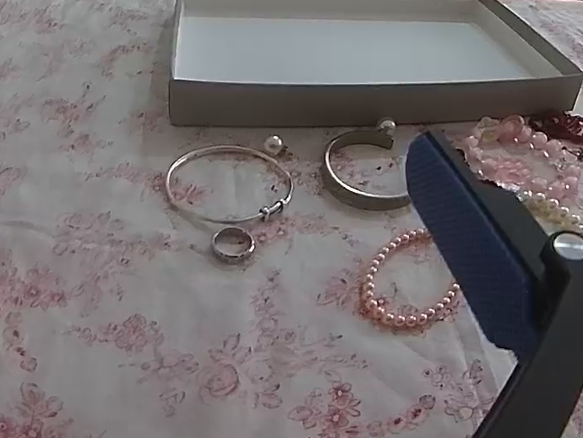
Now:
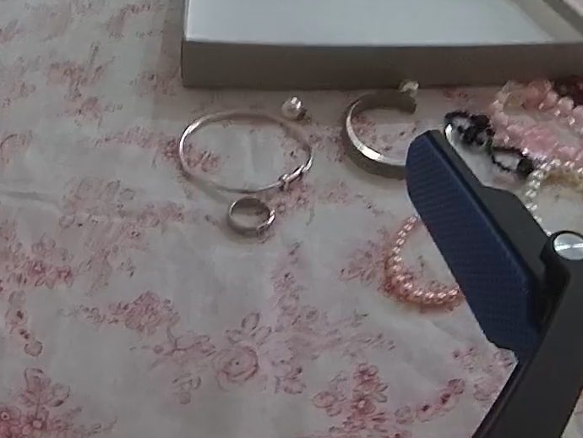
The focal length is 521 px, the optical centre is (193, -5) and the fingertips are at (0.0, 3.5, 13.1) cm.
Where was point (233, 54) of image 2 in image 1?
[219, 93]
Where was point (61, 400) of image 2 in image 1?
[54, 412]
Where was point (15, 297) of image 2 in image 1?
[12, 317]
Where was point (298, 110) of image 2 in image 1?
[280, 146]
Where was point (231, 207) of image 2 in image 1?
[215, 237]
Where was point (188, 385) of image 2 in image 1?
[173, 400]
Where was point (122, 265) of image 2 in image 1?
[112, 290]
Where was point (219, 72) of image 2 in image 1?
[205, 110]
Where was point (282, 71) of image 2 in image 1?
[266, 109]
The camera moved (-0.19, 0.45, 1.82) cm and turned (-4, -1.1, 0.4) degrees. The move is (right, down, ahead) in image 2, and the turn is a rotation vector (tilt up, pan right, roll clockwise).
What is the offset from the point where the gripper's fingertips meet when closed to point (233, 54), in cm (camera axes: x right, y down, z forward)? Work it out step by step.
Match in image 1: (219, 93)
Lens distortion: small
With the camera's turn undone = (219, 93) rotated by (4, 1.1, -0.4) degrees = (229, 56)
Disparity in x = 229 - 233 = -4 px, too small to triangulate
Estimated depth ≈ 31.3 cm
Right of the camera = (x - centre x) × depth / focal length = (233 - 193) × 31.3 / 521 = 2.4 cm
Down from the camera = (y - centre y) × depth / focal length = (54 - (-5)) × 31.3 / 521 = 3.5 cm
From the fingertips = (right, down, depth) - fingertips = (2.4, 3.5, 31.3) - (0.0, 3.5, 13.1) = (2.4, 0.0, 18.2) cm
Between the fingers? no
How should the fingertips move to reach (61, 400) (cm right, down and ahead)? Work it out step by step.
Match in image 1: (54, 412)
Lens distortion: too large to triangulate
Estimated depth ≈ 14.1 cm
Right of the camera ≈ -4.8 cm
Down from the camera ≈ 14.6 cm
From the fingertips = (right, down, depth) - fingertips = (-4.8, 14.6, 14.1) - (0.0, 3.5, 13.1) = (-4.8, 11.1, 1.0) cm
Between the fingers? no
